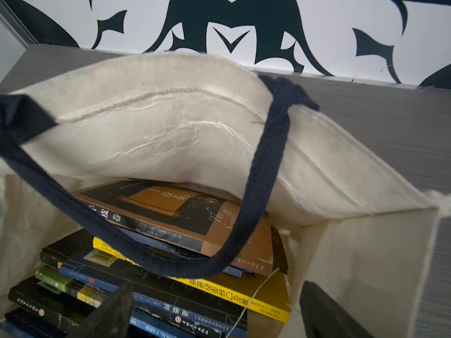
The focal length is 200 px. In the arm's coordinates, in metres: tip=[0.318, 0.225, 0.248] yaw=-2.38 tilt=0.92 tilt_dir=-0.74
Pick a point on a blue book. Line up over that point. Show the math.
Blue book: at (175, 336)
Spot straight below the gripper: (232, 286)
Gap right in the image ≈ -0.052 m
Gap up in the image ≈ -0.039 m
Image right, in the arm's axes = (cos(yaw), sin(yaw)) = (cos(-2.38), sin(-2.38)) = (-0.724, -0.690)
Image up, in the arm's axes = (-sin(yaw), cos(yaw)) = (0.690, -0.724)
Move = gap right * image right + gap up * image up = -0.052 * (-0.724, -0.690) + (-0.039) * (0.690, -0.724) = (0.011, 0.064) m
New position = tip + move = (0.318, 0.225) + (0.011, 0.064) = (0.329, 0.289) m
Length of the move = sqrt(0.011^2 + 0.064^2) = 0.065 m
Lined up before moving (within 0.02 m)? 0.065 >= 0.02, so no
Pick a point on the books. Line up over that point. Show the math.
Books: at (194, 293)
Spot straight below the gripper: (232, 286)
Gap right in the image ≈ -0.039 m
Gap up in the image ≈ -0.007 m
Image right, in the arm's axes = (cos(yaw), sin(yaw)) = (cos(-2.38), sin(-2.38)) = (-0.724, -0.690)
Image up, in the arm's axes = (-sin(yaw), cos(yaw)) = (0.690, -0.724)
Move = gap right * image right + gap up * image up = -0.039 * (-0.724, -0.690) + (-0.007) * (0.690, -0.724) = (0.023, 0.032) m
New position = tip + move = (0.318, 0.225) + (0.023, 0.032) = (0.341, 0.257) m
Length of the move = sqrt(0.023^2 + 0.032^2) = 0.039 m
Lined up before moving (within 0.02 m)? 0.039 >= 0.02, so no
